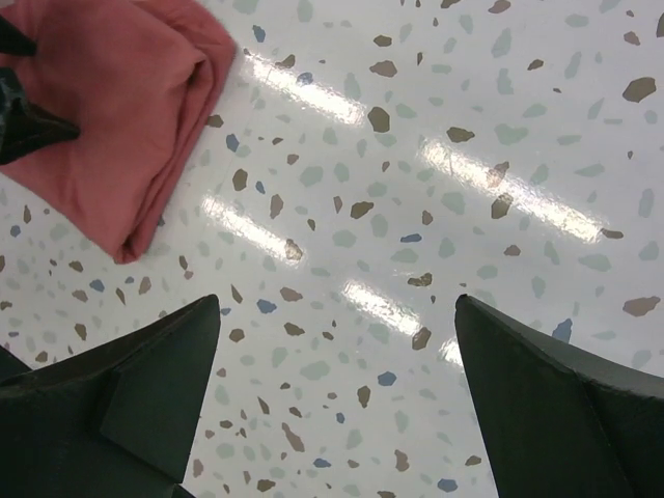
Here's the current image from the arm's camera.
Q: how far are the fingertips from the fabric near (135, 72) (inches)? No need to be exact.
13 inches
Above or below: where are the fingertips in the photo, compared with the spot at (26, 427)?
above
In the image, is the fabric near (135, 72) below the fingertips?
no
